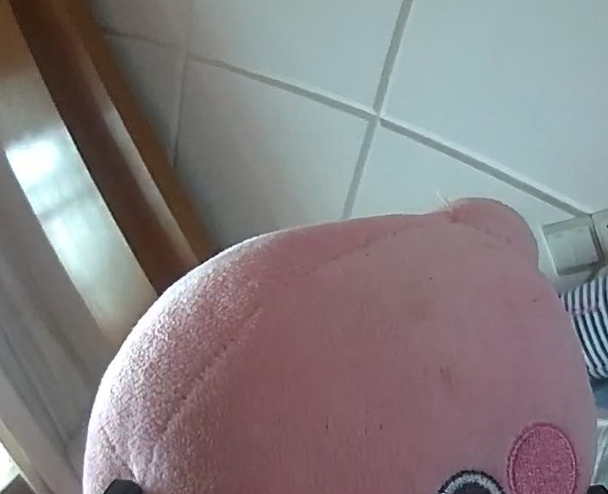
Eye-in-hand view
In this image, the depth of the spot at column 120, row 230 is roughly 1071 millimetres.
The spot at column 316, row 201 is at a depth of 978 millimetres.
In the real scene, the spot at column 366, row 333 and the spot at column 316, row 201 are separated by 887 millimetres, point to point.
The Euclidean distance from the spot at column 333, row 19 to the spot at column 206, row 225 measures 528 millimetres.
